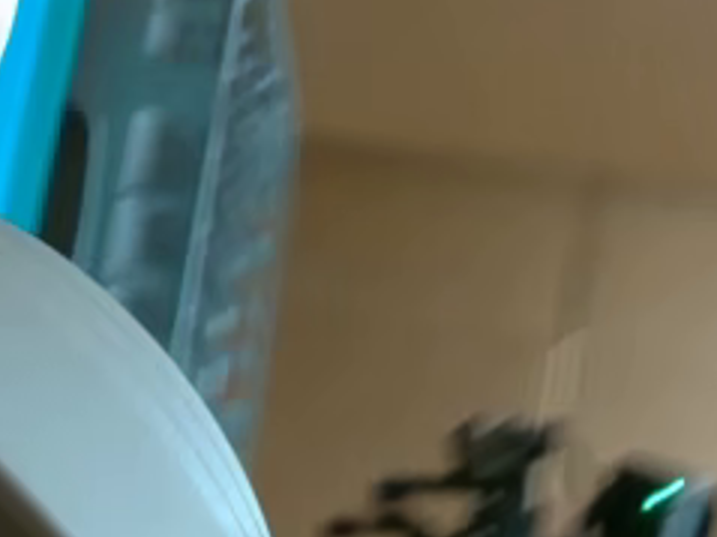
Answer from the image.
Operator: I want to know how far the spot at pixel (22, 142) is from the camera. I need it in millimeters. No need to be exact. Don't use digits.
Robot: five hundred thirteen millimetres
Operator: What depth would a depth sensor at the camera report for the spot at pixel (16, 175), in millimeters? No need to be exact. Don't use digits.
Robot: five hundred nine millimetres
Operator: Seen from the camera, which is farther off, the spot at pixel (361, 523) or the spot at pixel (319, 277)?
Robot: the spot at pixel (319, 277)
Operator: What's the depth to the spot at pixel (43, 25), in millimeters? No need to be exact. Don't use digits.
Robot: five hundred twenty-five millimetres
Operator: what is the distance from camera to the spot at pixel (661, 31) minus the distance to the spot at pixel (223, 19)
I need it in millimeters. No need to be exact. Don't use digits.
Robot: two hundred twenty-three millimetres
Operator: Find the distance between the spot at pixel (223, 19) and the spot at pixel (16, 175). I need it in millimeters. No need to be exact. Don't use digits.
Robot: one hundred sixty millimetres
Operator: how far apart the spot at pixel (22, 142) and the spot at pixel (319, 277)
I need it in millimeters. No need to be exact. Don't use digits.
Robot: six hundred ninety-nine millimetres
